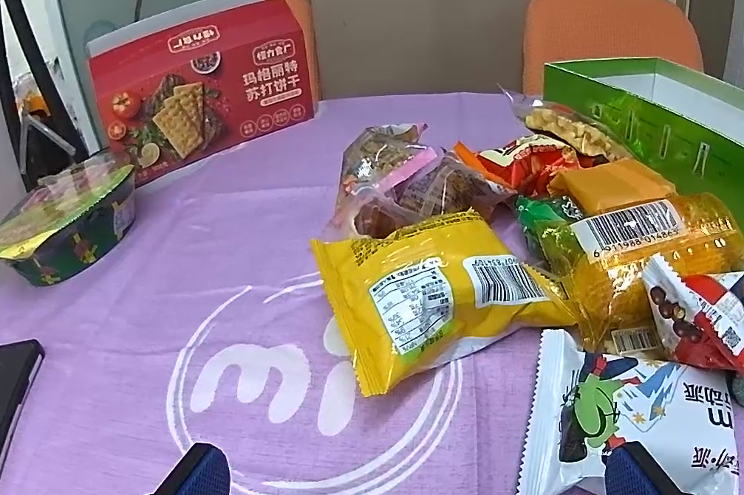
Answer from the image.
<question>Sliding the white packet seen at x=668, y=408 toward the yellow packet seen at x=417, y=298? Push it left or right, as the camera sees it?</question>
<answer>Left.</answer>
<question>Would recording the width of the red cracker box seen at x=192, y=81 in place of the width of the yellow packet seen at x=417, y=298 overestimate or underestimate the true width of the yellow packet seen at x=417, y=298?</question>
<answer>Overestimate.</answer>
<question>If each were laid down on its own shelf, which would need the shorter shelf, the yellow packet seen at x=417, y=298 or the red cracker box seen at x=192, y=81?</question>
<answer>The yellow packet.</answer>
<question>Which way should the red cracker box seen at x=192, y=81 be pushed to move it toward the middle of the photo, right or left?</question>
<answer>Right.</answer>
